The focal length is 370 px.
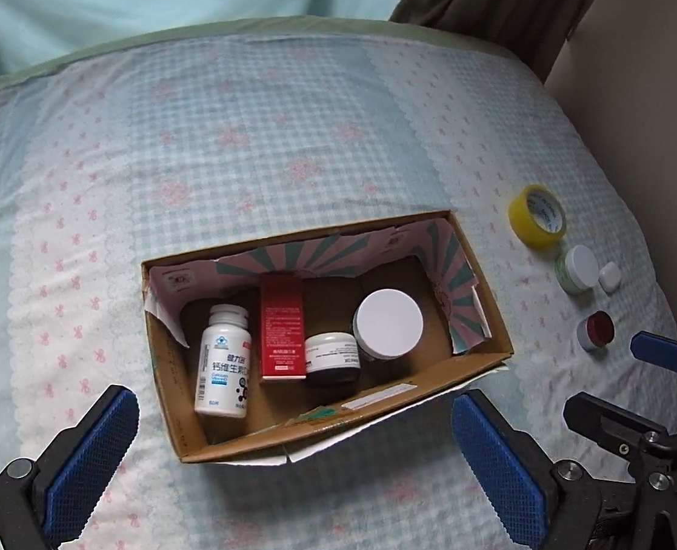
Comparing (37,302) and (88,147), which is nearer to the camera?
(37,302)

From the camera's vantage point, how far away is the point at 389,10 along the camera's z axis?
885 mm

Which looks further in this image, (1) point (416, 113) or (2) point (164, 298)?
(1) point (416, 113)

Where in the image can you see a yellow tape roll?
(537, 216)

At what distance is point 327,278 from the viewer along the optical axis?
42.3 centimetres

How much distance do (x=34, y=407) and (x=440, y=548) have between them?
478mm

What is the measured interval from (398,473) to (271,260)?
0.854 feet

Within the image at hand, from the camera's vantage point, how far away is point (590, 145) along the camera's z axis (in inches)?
33.20

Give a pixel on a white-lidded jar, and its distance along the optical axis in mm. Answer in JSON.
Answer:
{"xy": [388, 322], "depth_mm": 365}

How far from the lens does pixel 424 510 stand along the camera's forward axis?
0.341 metres

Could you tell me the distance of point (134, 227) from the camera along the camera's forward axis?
1.301 feet

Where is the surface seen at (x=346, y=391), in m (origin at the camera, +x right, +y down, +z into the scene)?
(0.010, 0.121, 0.378)

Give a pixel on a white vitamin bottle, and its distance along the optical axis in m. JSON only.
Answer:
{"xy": [225, 361], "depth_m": 0.319}

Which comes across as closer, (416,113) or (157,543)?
(157,543)

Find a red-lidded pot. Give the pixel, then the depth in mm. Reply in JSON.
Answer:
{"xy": [594, 331], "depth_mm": 454}

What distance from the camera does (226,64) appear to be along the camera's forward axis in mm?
528

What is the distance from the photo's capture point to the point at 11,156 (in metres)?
0.386

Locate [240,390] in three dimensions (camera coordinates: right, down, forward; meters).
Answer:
(-0.087, 0.104, 0.318)

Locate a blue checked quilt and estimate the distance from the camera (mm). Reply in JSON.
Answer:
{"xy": [296, 125], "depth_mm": 509}

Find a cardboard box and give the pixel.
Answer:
[235,442]

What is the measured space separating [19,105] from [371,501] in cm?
79.9

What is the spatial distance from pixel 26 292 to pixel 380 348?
0.415 meters

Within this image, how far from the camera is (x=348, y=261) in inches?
15.62
